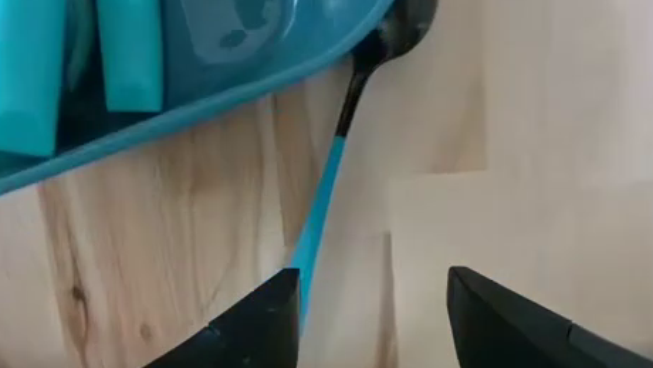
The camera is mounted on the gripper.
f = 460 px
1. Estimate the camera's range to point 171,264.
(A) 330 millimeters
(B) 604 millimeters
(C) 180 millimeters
(C)
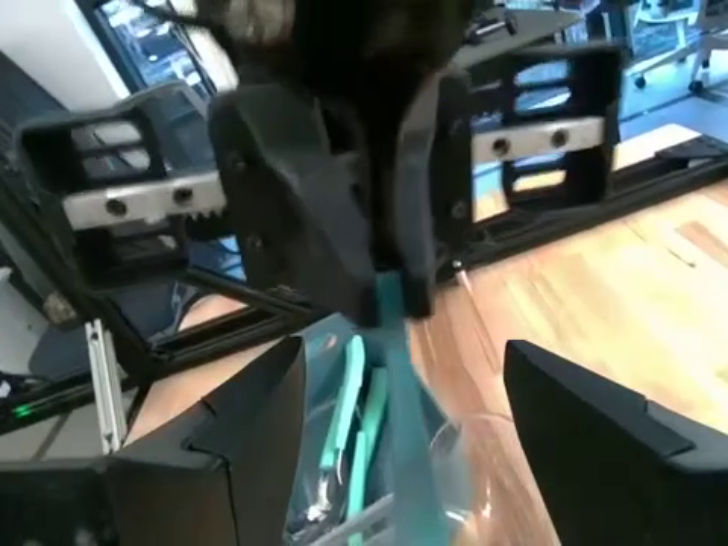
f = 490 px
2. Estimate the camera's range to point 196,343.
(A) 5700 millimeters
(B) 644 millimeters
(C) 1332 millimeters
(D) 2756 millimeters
(B)
